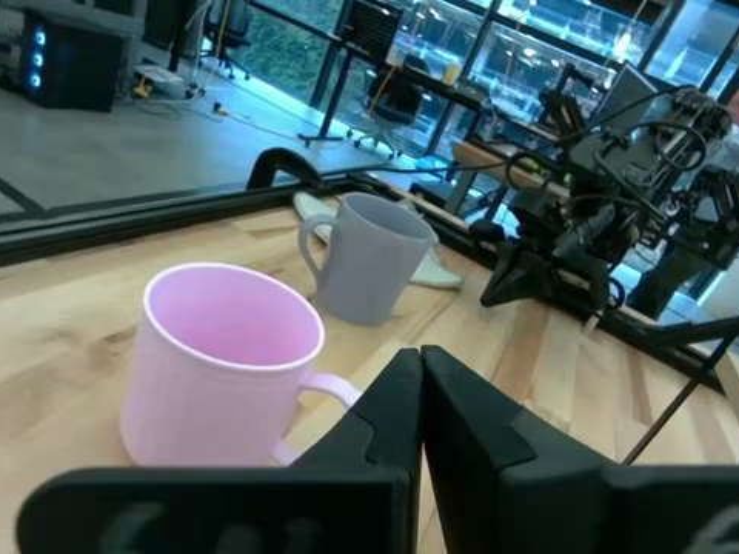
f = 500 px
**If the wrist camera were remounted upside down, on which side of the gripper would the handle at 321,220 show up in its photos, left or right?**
Right.

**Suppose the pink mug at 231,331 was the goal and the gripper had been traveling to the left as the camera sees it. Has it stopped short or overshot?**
Stopped short.

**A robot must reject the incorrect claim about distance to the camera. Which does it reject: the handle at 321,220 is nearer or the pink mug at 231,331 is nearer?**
The handle is nearer.

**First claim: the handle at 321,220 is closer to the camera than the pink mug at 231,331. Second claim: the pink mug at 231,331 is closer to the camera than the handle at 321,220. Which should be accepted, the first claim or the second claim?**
The second claim.

